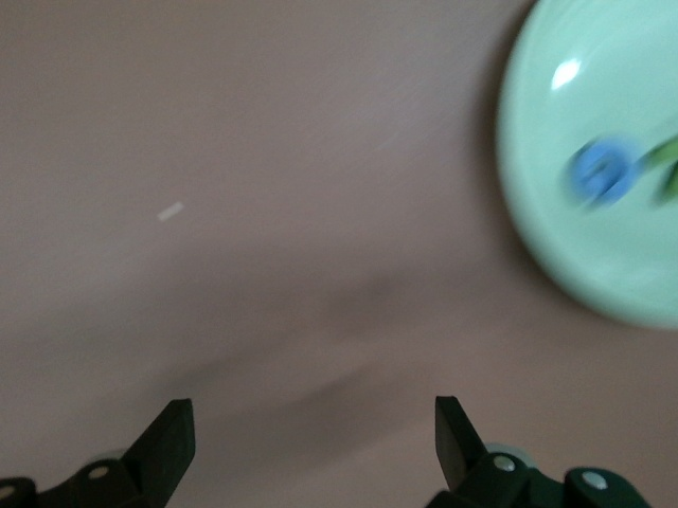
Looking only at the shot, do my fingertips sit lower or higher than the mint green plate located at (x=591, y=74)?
In the shot, the fingertips appear lower than the mint green plate located at (x=591, y=74).
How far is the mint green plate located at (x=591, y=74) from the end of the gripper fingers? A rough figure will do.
21 cm from the fingertips.
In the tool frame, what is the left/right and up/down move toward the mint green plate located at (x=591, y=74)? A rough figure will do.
Shift 14 cm to the right and 15 cm up.
